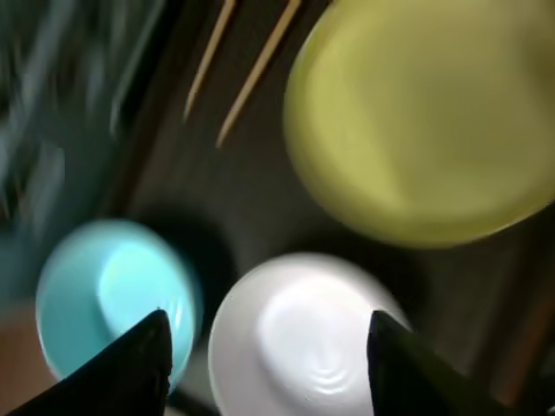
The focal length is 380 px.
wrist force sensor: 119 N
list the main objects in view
yellow dish, white bowl, light blue bowl, two thin sticks, gripper fingers

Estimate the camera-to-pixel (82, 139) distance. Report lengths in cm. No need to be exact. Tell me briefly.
Pixel (82, 139) sits 25 cm from the camera.

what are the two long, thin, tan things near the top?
wooden sticks, probably chopsticks

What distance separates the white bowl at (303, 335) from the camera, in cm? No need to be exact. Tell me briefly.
The camera sees the white bowl at (303, 335) at a depth of 27 cm.

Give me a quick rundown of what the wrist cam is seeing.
The camera looks down at a dark surface with several round dishes and a pair of thin wooden sticks on it. Two black gripper fingers show at the bottom edge, and the background on the left is blurry and cluttered.

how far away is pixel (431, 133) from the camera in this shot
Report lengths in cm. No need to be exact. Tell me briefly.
Pixel (431, 133) is at a depth of 26 cm.

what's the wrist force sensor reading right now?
The wrist force sensor reads 119 N.

